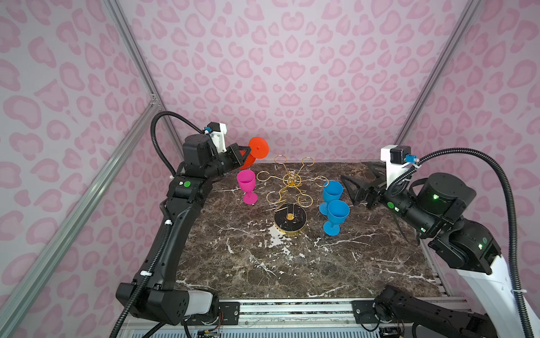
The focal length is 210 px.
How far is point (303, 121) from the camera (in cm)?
106.5
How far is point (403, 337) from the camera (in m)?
0.696
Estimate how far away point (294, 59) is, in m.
0.853
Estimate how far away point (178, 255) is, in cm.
44.2
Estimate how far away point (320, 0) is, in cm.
72.3
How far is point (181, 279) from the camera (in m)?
0.829
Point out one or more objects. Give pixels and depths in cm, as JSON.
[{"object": "aluminium diagonal brace", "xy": [71, 219], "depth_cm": 55.2}]
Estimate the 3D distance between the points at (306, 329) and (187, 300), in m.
0.463
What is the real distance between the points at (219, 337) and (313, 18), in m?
1.154
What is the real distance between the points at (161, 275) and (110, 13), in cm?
85.7
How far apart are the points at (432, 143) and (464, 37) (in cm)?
39.0
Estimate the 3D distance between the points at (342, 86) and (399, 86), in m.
0.255
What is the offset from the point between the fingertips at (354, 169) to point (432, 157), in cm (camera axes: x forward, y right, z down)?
-14.8, 9.1, -1.5
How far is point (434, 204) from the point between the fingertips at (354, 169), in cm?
20.2
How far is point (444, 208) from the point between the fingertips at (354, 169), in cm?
21.3
